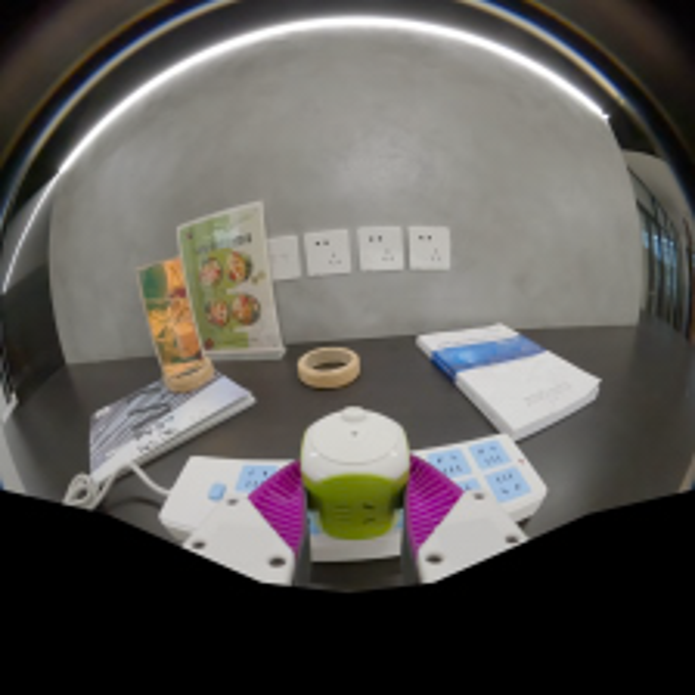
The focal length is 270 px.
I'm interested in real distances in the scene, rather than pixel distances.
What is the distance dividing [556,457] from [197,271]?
26.26 inches

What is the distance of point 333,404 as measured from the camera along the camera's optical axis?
0.370 metres

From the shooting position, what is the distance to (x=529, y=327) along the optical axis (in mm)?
565

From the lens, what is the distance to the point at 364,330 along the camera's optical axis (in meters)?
0.574

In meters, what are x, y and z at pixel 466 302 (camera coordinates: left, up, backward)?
(-0.259, 0.097, -0.547)

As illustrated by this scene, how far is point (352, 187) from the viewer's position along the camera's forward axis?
46.5cm

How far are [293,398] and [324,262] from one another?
27.8 cm

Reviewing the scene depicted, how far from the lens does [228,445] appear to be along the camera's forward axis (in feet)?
0.976

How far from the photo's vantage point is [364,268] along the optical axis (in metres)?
0.524

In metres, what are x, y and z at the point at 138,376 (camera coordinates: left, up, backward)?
(0.494, -0.071, -0.491)

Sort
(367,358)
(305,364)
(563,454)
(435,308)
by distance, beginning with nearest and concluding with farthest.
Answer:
(563,454) → (305,364) → (367,358) → (435,308)

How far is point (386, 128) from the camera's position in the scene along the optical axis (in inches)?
16.26

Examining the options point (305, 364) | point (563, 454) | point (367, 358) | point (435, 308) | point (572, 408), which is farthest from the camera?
point (435, 308)

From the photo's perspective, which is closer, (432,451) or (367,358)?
(432,451)

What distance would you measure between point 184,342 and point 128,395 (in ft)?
0.622

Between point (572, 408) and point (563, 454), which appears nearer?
point (563, 454)

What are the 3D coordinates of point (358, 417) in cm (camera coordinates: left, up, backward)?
(-0.5, -3.4, -12.8)

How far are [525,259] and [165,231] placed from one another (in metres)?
0.842

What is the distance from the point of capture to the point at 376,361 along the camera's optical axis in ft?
1.578

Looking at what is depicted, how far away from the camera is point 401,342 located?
1.794 feet

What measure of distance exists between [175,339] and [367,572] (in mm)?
421

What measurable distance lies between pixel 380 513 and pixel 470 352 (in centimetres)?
37.7

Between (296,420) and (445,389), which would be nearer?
(296,420)
